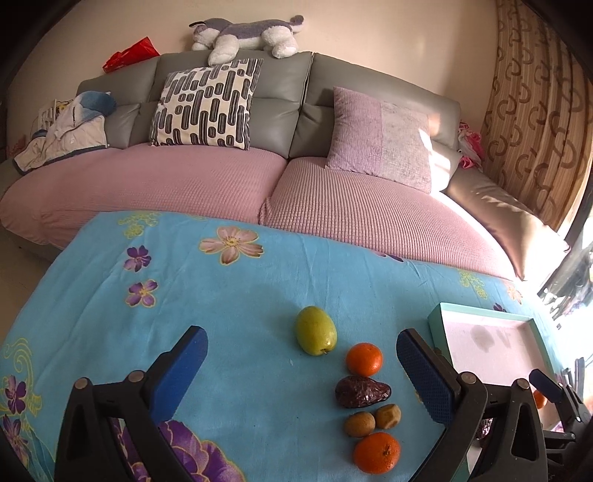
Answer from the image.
Query: Which one's further back, the blue floral cloth located at column 241, row 282 or the spot at column 340, row 216?
a) the blue floral cloth located at column 241, row 282
b) the spot at column 340, row 216
Result: b
Query: Which one's further back, the spot at column 398, row 417 or the spot at column 364, row 307?
a) the spot at column 364, row 307
b) the spot at column 398, row 417
Result: a
Query: Which is the more distant of the spot at column 354, row 190 and the spot at column 292, row 454?
a) the spot at column 354, row 190
b) the spot at column 292, row 454
Result: a
